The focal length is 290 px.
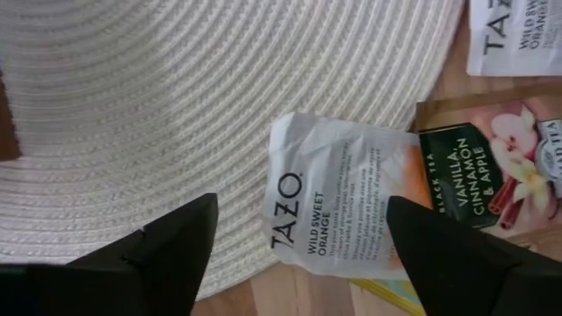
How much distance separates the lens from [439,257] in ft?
0.257

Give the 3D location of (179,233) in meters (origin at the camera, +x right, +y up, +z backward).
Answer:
(-0.026, -0.019, -0.073)

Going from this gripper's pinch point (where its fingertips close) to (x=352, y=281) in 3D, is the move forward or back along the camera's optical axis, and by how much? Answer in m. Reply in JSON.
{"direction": "forward", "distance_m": 0.019}

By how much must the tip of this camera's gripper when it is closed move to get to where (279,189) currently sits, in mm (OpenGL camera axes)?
(-11, 7, -10)

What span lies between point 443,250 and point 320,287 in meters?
0.067

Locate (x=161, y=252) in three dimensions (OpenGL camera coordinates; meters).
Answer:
(-0.028, -0.021, -0.064)

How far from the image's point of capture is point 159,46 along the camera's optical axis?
0.396 ft

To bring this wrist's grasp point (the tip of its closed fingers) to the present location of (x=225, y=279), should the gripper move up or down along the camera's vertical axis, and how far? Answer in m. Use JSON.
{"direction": "down", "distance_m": 0.034}

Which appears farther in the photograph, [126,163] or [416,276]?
[126,163]

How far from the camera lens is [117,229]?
12.6 cm

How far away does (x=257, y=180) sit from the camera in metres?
0.125

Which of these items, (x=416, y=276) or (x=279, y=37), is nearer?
(x=416, y=276)

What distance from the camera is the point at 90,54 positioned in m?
0.120

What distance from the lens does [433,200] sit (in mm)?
120

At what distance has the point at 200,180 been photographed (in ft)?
0.409

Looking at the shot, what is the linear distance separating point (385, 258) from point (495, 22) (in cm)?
11.2

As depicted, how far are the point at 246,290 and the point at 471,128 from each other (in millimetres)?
123

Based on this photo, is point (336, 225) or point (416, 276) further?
point (336, 225)

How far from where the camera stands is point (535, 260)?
6.3cm

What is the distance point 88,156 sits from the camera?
12.4 centimetres

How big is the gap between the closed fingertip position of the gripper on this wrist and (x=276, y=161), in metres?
0.025

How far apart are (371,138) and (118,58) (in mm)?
113

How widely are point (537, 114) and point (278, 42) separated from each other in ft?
0.388

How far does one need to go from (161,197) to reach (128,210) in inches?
0.62

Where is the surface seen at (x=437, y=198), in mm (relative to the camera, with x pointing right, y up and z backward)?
(66, -16, -120)
